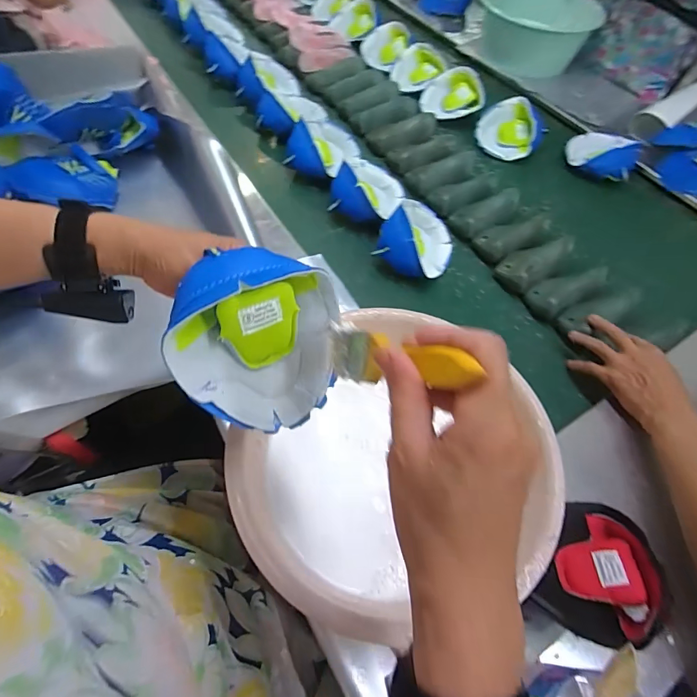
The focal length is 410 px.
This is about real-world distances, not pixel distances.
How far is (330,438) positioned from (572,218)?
710 millimetres

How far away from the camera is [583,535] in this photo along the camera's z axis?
0.469 metres

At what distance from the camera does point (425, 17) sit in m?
1.293

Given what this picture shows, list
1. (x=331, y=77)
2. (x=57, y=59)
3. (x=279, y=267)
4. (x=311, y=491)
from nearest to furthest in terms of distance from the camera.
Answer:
(x=279, y=267) → (x=311, y=491) → (x=57, y=59) → (x=331, y=77)

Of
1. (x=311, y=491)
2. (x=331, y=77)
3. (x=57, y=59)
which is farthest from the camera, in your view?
(x=331, y=77)

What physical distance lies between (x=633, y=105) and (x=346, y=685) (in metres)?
1.325

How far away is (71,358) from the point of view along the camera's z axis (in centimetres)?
52.6

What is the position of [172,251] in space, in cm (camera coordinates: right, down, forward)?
(-14.1, -7.7, 32.9)

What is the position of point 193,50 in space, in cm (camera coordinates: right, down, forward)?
(-40.3, -77.3, 106.4)

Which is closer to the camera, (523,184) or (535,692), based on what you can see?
(535,692)

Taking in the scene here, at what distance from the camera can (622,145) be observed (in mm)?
918

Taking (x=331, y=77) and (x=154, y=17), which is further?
(x=154, y=17)

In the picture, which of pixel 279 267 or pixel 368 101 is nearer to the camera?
pixel 279 267

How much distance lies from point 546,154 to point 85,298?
1.005m

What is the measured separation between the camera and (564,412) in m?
0.612

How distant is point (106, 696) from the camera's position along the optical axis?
188mm

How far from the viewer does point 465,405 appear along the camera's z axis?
0.185m

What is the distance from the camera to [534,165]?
946mm

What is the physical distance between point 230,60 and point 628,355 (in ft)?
3.349

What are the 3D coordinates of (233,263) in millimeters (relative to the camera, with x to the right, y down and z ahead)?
(-87, -64, 311)

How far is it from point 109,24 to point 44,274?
1.144 metres

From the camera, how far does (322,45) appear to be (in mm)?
1044

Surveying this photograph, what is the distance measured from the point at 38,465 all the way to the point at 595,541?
2.007ft
